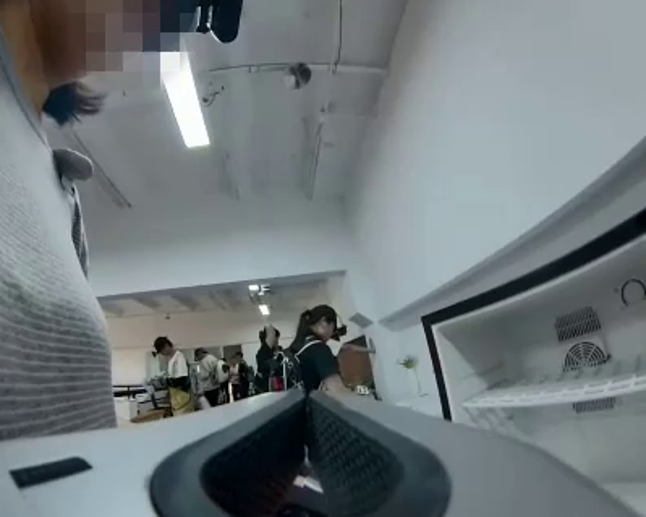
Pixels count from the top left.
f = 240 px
Say whether the spot at pixel x=175, y=250 is located less than 1.3 metres from the camera that shot this.
[a] Yes
[b] No

b

Could you tell me how far apart the spot at pixel x=303, y=248 and the spot at pixel x=131, y=151 really are?
[a] 6.26 metres
[b] 4.41 metres
[c] 3.10 metres
[d] 2.18 metres

d

Looking at this photo, what's the depth of the spot at pixel x=433, y=62?
[a] 1.19 metres
[b] 0.59 metres
[c] 0.84 metres
[d] 0.42 metres

a

I need to know if the spot at pixel x=243, y=185 is closer than 5.8 metres to the camera.
[a] Yes
[b] No

a

